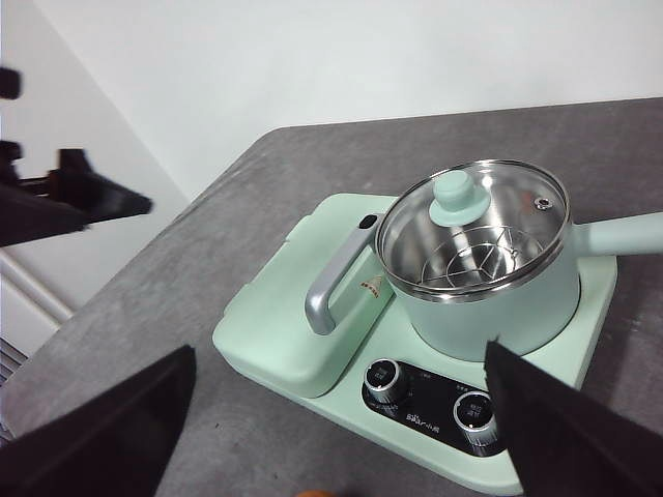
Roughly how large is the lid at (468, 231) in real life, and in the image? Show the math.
True size: about 15.1 cm
Edge pixels: (383, 263), (567, 195)
Apparent size = sqrt((567 - 383)^2 + (263 - 195)^2) = 196 px
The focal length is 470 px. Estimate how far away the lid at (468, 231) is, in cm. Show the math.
Distance = focal length * true size / apparent size = 470 * 15.1 / 196 = 36.2 cm
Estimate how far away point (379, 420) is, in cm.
39.0
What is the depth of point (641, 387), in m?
0.376
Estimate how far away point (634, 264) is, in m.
0.460
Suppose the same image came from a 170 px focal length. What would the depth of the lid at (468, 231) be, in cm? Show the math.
Distance = focal length * true size / apparent size = 170 * 15.1 / 196 = 13.1 cm
